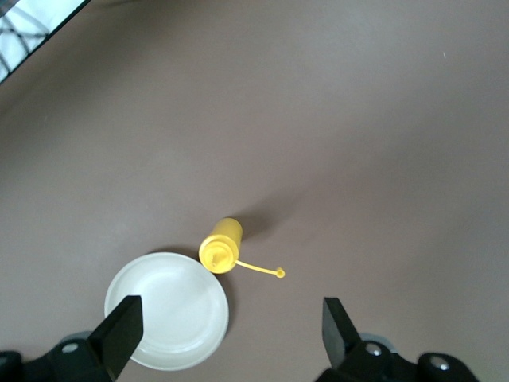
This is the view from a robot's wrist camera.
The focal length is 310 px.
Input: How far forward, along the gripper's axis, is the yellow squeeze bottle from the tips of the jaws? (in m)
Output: 0.197 meters.
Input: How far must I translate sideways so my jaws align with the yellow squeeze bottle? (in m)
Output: Left 0.030 meters.
